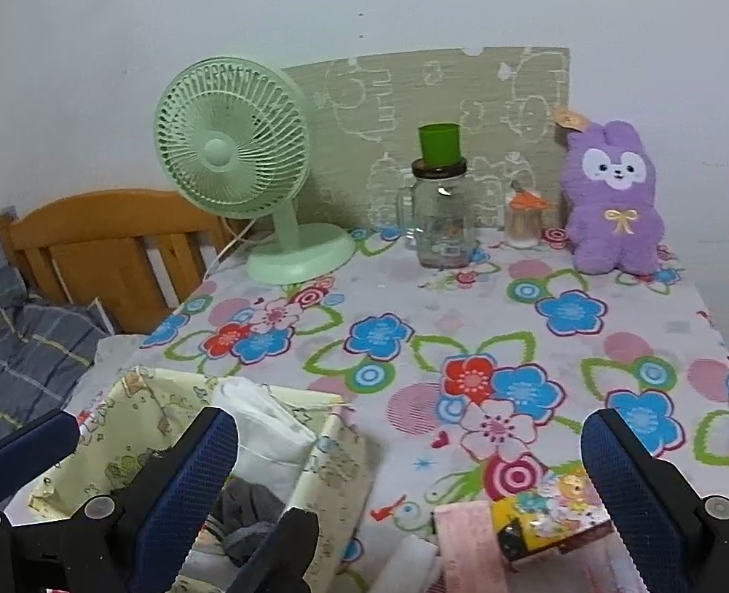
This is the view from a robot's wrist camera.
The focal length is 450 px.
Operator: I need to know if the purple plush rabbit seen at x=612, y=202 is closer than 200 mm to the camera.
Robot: No.
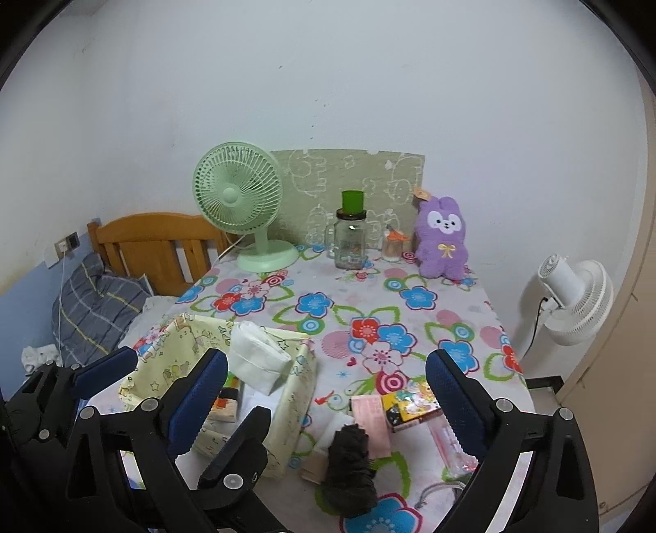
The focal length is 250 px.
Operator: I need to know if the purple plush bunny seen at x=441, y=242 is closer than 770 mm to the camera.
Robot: Yes.
